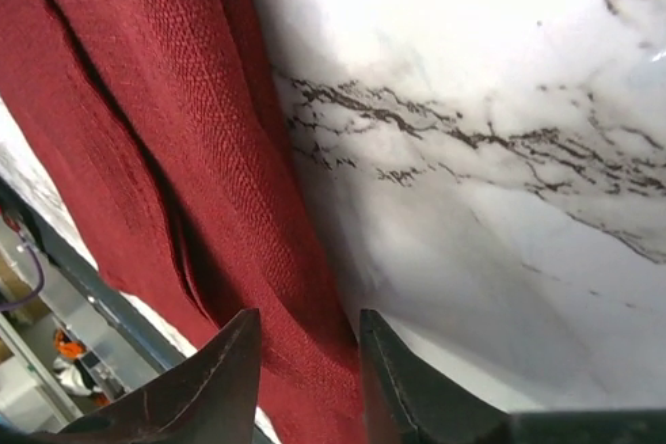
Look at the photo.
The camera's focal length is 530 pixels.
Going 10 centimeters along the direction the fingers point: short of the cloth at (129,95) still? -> no
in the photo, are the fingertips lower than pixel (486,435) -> no
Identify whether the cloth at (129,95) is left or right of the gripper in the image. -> left
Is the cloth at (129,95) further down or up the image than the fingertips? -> up
